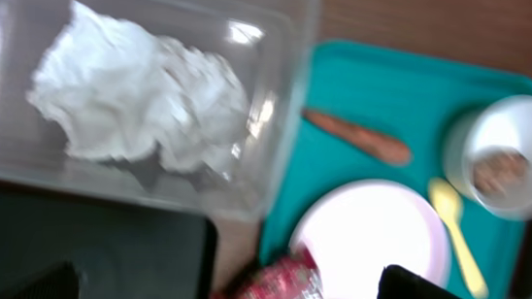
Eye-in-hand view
Q: Holding the gripper still, which way must the red wrapper be shifted, right or left as the camera sees it, to end up at the gripper?
A: left
Q: In a left-right flipped copy of this image, is the gripper to the right or left of the red wrapper?
A: right
